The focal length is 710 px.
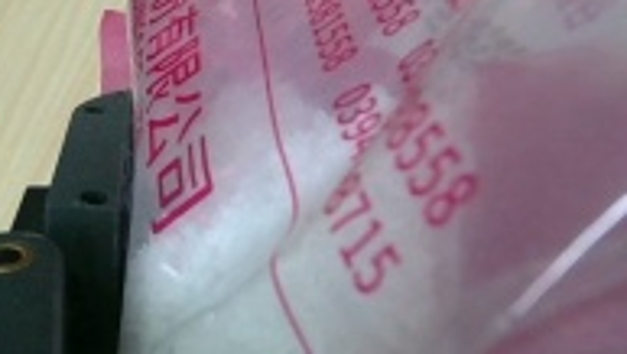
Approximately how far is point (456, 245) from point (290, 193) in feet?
0.073

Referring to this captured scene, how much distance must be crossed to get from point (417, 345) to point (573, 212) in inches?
0.63

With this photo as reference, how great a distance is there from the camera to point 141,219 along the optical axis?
85mm

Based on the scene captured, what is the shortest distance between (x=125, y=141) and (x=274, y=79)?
2.3 cm

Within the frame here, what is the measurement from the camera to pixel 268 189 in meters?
0.080

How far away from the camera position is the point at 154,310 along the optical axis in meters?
0.077

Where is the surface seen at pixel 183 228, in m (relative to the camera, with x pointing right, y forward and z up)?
(-0.015, 0.081, -0.006)

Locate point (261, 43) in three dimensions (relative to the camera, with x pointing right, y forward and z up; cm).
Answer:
(-0.7, 9.3, 1.8)

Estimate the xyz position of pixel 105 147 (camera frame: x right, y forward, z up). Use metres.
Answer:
(-0.028, 0.093, 0.004)

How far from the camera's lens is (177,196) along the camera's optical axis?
0.275 ft

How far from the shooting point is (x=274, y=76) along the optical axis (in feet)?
0.291

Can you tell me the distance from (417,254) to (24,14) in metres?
0.278

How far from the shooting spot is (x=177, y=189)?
0.085m

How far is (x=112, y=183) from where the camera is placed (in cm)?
8.5

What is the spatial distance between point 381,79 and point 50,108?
0.202 metres

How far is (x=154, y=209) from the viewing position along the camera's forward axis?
8.5cm

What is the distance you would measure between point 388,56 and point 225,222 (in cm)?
2.7

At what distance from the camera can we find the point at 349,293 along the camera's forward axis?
2.53 inches
